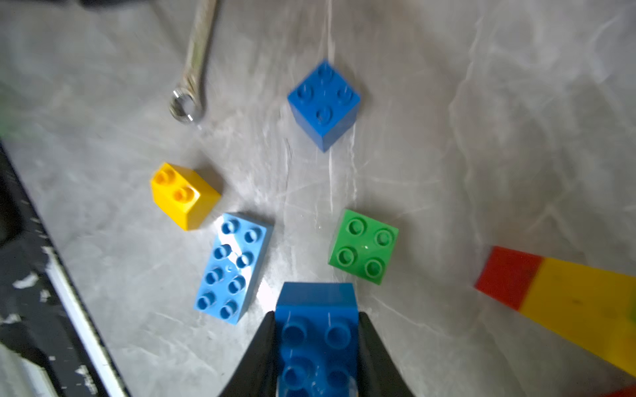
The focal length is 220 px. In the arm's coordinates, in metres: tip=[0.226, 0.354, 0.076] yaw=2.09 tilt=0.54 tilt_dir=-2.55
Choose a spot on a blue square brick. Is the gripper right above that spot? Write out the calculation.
Blue square brick: pixel (316, 309)
Going straight down, the gripper lands at: (318, 325)
Offset right in the picture ≈ 0.000 m
Offset up in the picture ≈ 0.012 m
Picture right, in the arm's axes = (cos(yaw), sin(yaw)) = (cos(2.09), sin(2.09)) = (-0.496, 0.868)
Picture up, in the arm's axes = (-sin(yaw), cos(yaw)) = (-0.868, -0.496)
Move = offset right * picture right + offset up * picture up = 0.000 * (-0.496, 0.868) + 0.012 * (-0.868, -0.496) = (-0.010, -0.006) m
Goal = tip + move = (0.226, 0.354) + (-0.010, -0.006) = (0.216, 0.348) m
Length of the move = sqrt((-0.010)^2 + (-0.006)^2) = 0.012 m
Lined up (within 0.02 m)? 0.012 < 0.02, so yes
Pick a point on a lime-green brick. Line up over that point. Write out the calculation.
Lime-green brick: pixel (365, 239)
Going straight down, the gripper lands at: (318, 325)
Offset right in the picture ≈ 0.025 m
Offset up in the picture ≈ 0.032 m
Picture right, in the arm's axes = (cos(yaw), sin(yaw)) = (cos(2.09), sin(2.09)) = (-0.496, 0.868)
Picture up, in the arm's axes = (-sin(yaw), cos(yaw)) = (-0.868, -0.496)
Move = offset right * picture right + offset up * picture up = 0.025 * (-0.496, 0.868) + 0.032 * (-0.868, -0.496) = (-0.040, 0.006) m
Goal = tip + move = (0.226, 0.354) + (-0.040, 0.006) = (0.186, 0.360) m
Length of the move = sqrt((-0.040)^2 + 0.006^2) = 0.040 m
Lined up to begin with (within 0.02 m)? 0.040 >= 0.02, so no
